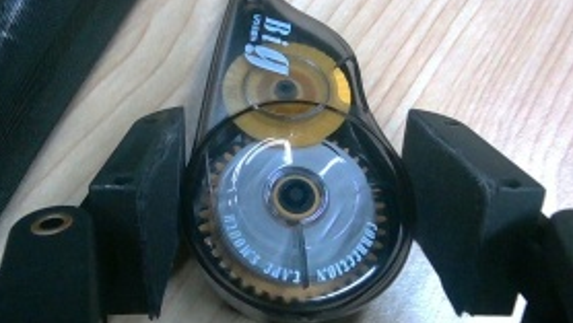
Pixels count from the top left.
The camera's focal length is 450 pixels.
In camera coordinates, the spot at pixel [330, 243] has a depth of 9 cm.
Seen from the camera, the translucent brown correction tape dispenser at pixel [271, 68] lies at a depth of 10 cm.
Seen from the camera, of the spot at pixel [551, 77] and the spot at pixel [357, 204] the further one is the spot at pixel [551, 77].
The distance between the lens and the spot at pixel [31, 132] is 11 cm.
